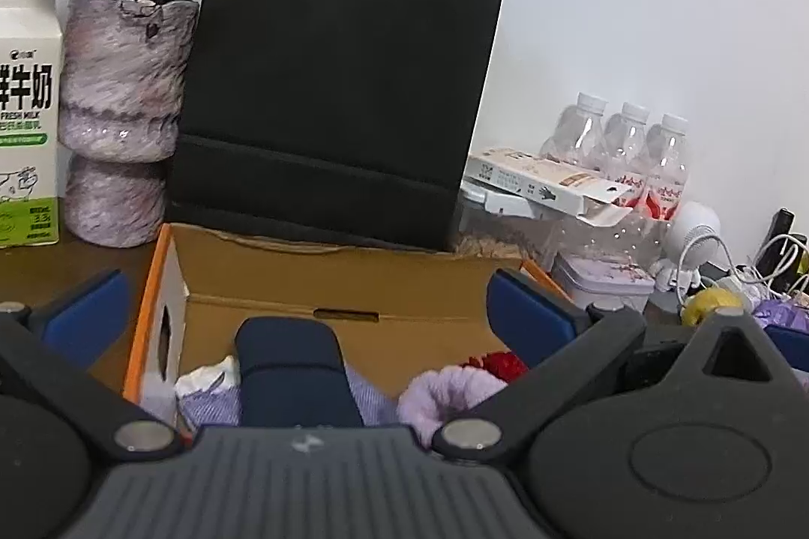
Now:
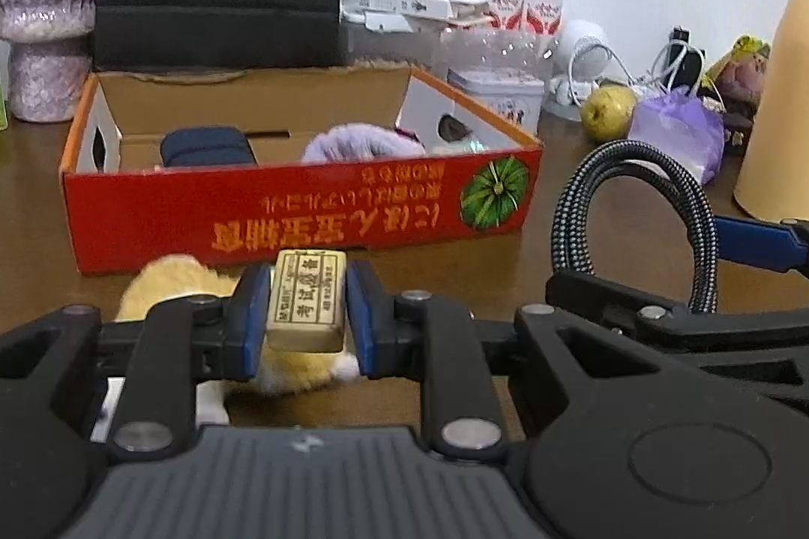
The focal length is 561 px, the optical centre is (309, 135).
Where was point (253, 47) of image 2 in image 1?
[353, 213]
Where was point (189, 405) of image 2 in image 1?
on the gripper
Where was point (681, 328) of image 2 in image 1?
on the gripper
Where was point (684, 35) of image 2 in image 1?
[789, 219]
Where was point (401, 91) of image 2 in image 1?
hidden
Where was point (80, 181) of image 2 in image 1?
hidden
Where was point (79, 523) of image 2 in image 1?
on the gripper
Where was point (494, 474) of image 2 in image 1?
on the gripper
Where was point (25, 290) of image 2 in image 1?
hidden
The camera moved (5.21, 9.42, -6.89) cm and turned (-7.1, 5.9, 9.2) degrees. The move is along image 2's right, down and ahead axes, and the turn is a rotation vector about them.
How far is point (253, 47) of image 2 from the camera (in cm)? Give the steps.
In image 1: (353, 213)
Lens distortion: small
Without the rotation = (353, 213) rotated by (7.1, -5.9, -9.2) degrees = (301, 140)
Shift in y = 140 − 47 = 93 px
Pixels from centre = 140 − 135 = 5 px
Depth = (focal length × move down − pixels from centre × move ahead) ÷ shift = (561 × 9.42 − 5 × (-6.89)) ÷ 93 = (5284.62 − (-34.45)) ÷ 93 = 5319.07 ÷ 93 = 57.2 cm
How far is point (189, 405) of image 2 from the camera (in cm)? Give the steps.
In image 1: it moves with the camera, so can't triangulate
Depth ≈ 6.6 cm
